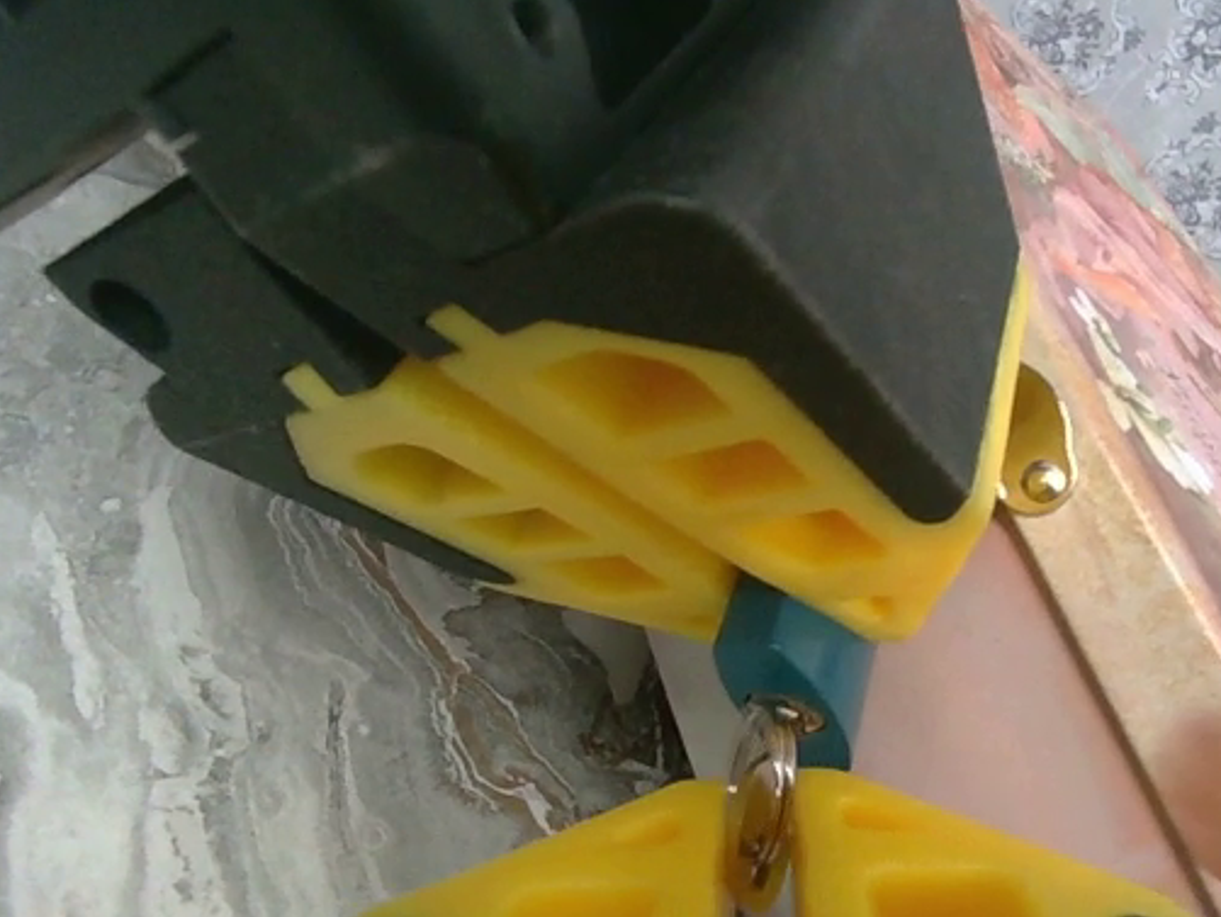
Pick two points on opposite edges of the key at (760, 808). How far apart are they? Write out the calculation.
Actual size ≈ 2.0 cm
Endpoints: (739, 903), (785, 701)
Apparent size = √((785 - 739)² + (903 - 701)²) = 207 px
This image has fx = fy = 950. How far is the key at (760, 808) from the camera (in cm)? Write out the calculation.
Depth = focal length × actual size / apparent size = 950 × 2.0 / 207 = 9.2 cm
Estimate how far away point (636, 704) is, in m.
0.18
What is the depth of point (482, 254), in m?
0.05
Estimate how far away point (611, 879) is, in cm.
7.1
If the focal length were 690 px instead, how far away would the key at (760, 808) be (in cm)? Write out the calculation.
Depth = focal length × actual size / apparent size = 690 × 2.0 / 207 = 6.7 cm
